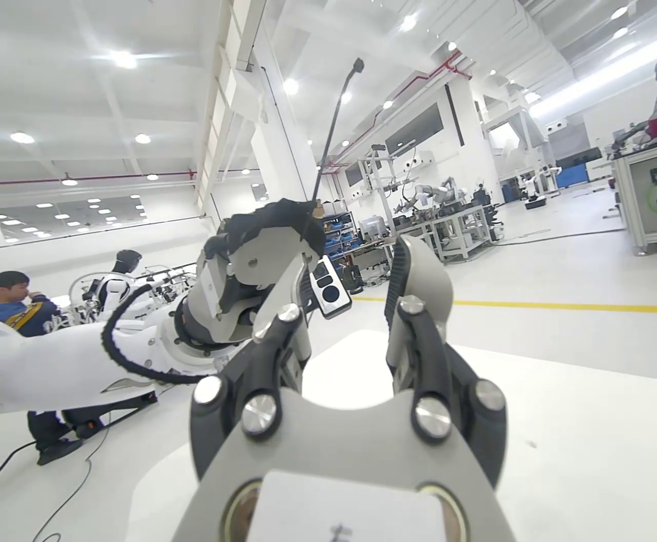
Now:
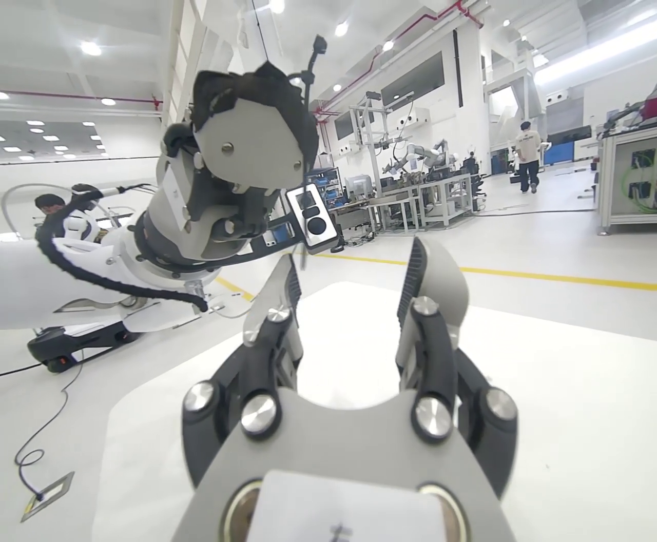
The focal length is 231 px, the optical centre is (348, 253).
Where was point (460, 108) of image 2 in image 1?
[462, 147]
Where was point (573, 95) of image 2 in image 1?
[573, 122]
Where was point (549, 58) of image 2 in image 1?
[541, 94]
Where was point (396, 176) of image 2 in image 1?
[408, 214]
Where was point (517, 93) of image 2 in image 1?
[516, 127]
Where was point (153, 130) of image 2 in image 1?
[188, 196]
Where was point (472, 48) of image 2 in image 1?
[465, 96]
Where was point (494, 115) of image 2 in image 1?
[497, 149]
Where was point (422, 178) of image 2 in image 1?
[434, 214]
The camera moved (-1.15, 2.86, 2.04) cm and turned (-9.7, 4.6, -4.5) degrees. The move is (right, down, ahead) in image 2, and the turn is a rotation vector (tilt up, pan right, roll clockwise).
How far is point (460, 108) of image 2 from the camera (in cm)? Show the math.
Match in image 1: (462, 147)
Lens distortion: small
Corrected for the turn = (462, 147) rotated by (9.7, -4.6, 4.5) degrees = (459, 110)
Disparity in y = 110 - 108 = 2 px, too small to triangulate
Depth by eye ≈ 535.2 cm
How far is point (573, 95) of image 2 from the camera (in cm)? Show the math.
Match in image 1: (573, 122)
Lens distortion: small
Corrected for the turn = (573, 122) rotated by (9.7, -4.6, 4.5) degrees = (572, 97)
Disparity in y = 97 - 95 = 2 px, too small to triangulate
Depth by eye ≈ 489.3 cm
